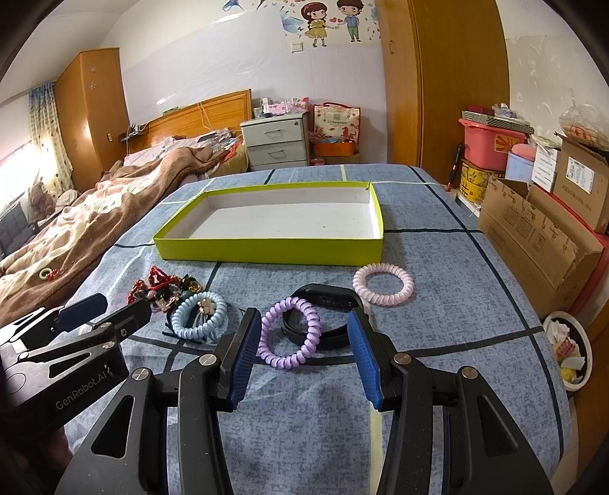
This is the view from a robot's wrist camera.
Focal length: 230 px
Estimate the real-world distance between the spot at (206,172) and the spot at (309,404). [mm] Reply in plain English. Straight-line distance, the spot at (206,172) to the spot at (309,404): 1175 mm.
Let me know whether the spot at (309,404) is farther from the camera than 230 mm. No
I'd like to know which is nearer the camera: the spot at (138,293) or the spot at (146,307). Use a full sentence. When the spot at (138,293) and the spot at (146,307) are compared by distance to the camera, the closer is the spot at (146,307).
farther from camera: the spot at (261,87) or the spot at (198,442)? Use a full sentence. Of the pair the spot at (261,87) and the spot at (198,442), the one farther out is the spot at (261,87).
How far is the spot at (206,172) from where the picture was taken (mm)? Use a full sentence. From where the picture was taken, the spot at (206,172) is about 1063 mm away.
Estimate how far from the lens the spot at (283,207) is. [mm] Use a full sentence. Relative to the camera, the spot at (283,207) sits at a depth of 345 mm.
